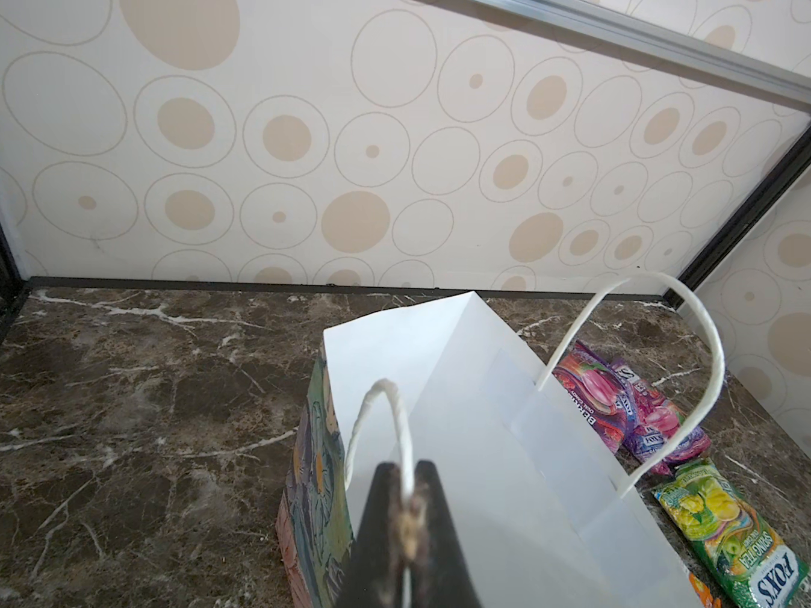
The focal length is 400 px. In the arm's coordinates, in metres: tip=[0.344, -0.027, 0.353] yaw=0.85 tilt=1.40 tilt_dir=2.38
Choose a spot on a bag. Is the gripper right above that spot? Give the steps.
Bag: at (418, 347)
Where the gripper would land: below the picture
Error right in the picture ≈ 0.040 m
Error up in the picture ≈ 0.133 m
Picture right, in the arm's axes = (cos(yaw), sin(yaw)) = (cos(0.85), sin(0.85)) = (0.660, 0.751)
Picture up, in the arm's axes = (-sin(yaw), cos(yaw)) = (-0.751, 0.660)
Move = error right · picture right + error up · picture up = 0.040 · (0.660, 0.751) + 0.133 · (-0.751, 0.660) = (-0.073, 0.118) m
New position = tip + move = (0.344, -0.027) + (-0.073, 0.118) = (0.271, 0.091) m
Length of the move = √((-0.073)² + 0.118²) = 0.139 m
Lined up (within 0.02 m)? 0.139 ≥ 0.02, so no
